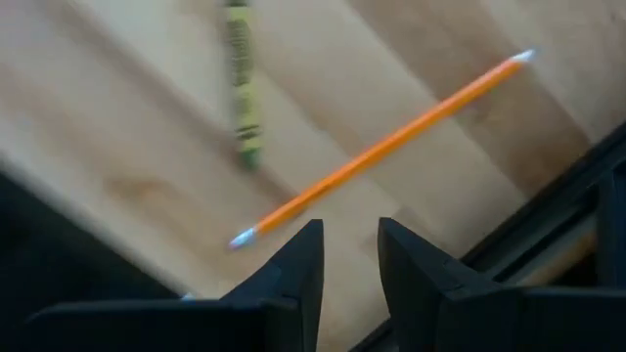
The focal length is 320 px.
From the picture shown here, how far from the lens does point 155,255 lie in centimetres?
20.4

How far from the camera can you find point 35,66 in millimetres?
170

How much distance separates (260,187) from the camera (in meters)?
0.19

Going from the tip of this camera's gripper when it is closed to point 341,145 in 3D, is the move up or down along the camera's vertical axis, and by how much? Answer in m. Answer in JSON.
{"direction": "up", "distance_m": 0.037}

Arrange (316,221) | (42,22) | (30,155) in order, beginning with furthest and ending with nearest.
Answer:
(30,155) → (42,22) → (316,221)

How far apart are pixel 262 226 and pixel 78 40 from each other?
140 mm

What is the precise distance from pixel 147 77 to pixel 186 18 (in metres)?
0.04

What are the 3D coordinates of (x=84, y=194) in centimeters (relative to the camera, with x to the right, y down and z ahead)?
(-14.2, 1.0, 19.2)

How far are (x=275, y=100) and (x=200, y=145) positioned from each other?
1.99 inches

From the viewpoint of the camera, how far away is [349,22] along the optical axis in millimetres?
160

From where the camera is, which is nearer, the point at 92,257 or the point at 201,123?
the point at 201,123

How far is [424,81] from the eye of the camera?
6.59 inches

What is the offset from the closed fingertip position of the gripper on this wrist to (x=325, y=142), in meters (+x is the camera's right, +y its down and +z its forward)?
(-0.007, -0.038, 0.069)

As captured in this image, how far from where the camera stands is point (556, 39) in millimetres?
159

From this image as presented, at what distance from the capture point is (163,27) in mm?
163

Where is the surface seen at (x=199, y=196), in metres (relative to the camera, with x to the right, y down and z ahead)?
(-0.072, 0.011, 0.190)

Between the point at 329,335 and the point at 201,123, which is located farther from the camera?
the point at 329,335

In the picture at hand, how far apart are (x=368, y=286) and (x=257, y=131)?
0.394 feet

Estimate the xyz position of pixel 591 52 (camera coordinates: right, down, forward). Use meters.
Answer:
(0.138, -0.064, 0.161)

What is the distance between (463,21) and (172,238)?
0.20m

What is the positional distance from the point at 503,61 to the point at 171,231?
8.33 inches

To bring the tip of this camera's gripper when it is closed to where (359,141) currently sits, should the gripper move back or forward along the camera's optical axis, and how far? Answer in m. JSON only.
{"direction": "forward", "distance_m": 0.068}

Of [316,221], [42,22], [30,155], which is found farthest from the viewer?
[30,155]

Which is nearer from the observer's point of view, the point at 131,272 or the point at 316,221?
the point at 316,221

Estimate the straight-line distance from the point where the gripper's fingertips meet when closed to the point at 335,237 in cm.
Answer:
8.9

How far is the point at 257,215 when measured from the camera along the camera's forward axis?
193 millimetres

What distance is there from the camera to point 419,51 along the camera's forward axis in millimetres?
163
